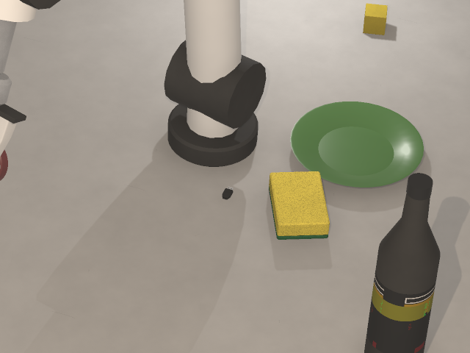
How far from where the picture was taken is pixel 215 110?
2.502 meters

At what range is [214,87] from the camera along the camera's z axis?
8.168 ft

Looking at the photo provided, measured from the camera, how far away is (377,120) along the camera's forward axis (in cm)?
264.9

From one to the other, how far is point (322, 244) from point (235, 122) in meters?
0.220

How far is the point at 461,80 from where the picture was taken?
275.1cm

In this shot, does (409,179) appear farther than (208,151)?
No

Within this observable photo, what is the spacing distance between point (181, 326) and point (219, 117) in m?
0.337

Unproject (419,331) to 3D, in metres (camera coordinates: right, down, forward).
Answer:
(0.232, 0.194, 2.229)

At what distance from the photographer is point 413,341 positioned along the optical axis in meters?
2.236

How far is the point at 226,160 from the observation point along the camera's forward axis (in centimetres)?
255.9

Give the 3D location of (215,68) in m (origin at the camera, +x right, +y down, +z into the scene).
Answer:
(-0.027, -0.150, 2.472)

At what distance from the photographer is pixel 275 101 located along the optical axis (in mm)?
2690

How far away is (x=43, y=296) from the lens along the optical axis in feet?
7.722

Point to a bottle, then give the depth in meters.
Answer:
(405,277), 2.157 meters

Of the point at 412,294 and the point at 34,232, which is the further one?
the point at 34,232

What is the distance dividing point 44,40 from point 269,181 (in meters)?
0.485

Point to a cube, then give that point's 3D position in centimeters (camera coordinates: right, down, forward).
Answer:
(375,19), at (22.3, -24.8, 281.1)

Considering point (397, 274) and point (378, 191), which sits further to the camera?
point (378, 191)

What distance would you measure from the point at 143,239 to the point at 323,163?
0.999ft
